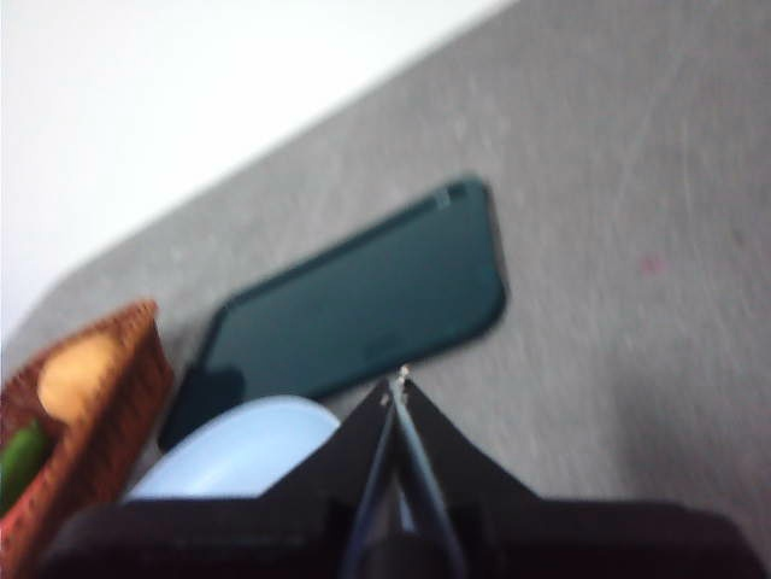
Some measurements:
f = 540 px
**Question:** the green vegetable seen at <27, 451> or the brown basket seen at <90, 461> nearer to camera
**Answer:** In the depth comparison of the green vegetable seen at <27, 451> and the brown basket seen at <90, 461>, the closer one is the brown basket.

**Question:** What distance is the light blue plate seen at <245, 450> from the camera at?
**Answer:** The distance from the camera to the light blue plate seen at <245, 450> is 32.5 cm.

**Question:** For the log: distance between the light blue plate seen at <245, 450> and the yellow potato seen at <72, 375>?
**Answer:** A string stretched from the light blue plate seen at <245, 450> to the yellow potato seen at <72, 375> would measure 17.1 cm.

